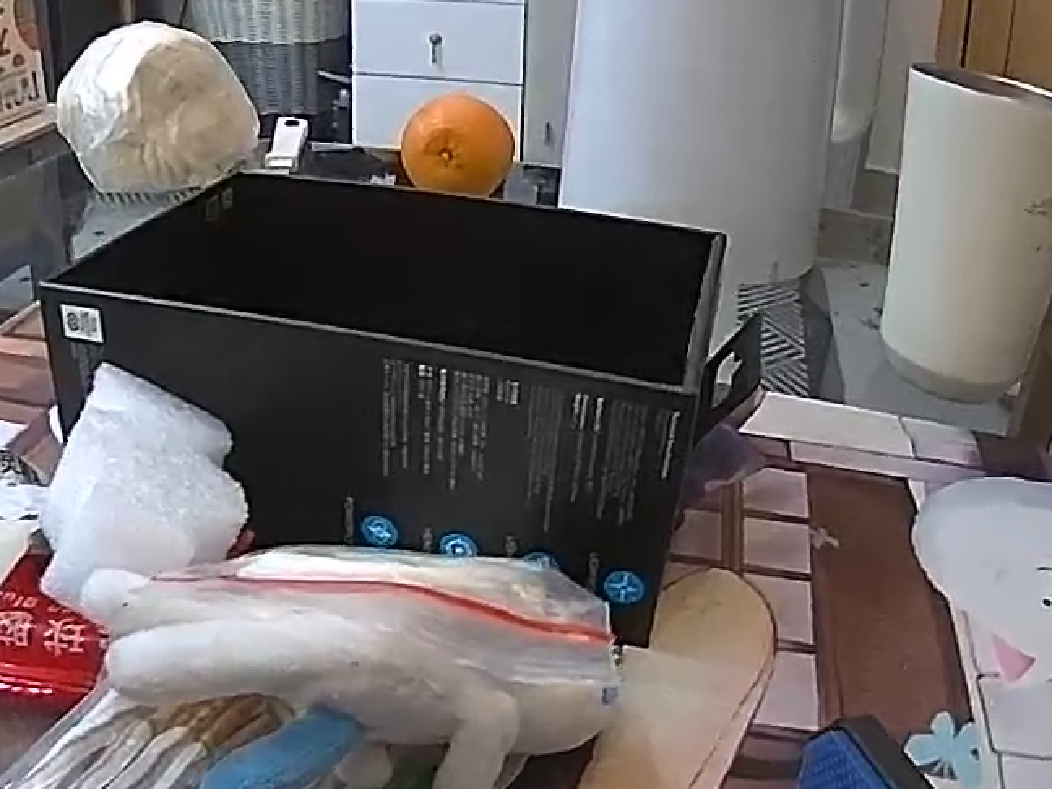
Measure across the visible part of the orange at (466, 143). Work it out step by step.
True size: about 6.5 cm
Edges: (400, 138), (515, 148)
Size in the image = sqrt((515 - 400)^2 + (148 - 138)^2) = 115 px
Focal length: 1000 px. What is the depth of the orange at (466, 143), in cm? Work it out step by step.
Distance = focal length * true size / size in the image = 1000 * 6.5 / 115 = 56.5 cm
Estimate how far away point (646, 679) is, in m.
0.24
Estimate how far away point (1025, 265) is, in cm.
33.1
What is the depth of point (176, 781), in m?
0.17
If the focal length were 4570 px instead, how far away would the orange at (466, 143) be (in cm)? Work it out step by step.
Distance = focal length * true size / size in the image = 4570 * 6.5 / 115 = 258.3 cm
